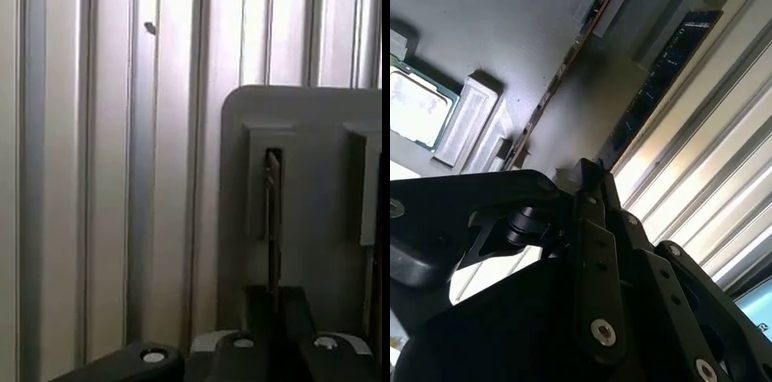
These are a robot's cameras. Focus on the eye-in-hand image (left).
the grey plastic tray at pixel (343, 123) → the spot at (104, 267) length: 10 cm.
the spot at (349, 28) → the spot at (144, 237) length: 11 cm.
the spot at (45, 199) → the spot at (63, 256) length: 2 cm.
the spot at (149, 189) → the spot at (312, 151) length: 6 cm.
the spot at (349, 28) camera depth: 19 cm.
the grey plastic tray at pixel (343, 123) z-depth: 19 cm.
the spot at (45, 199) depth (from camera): 21 cm.
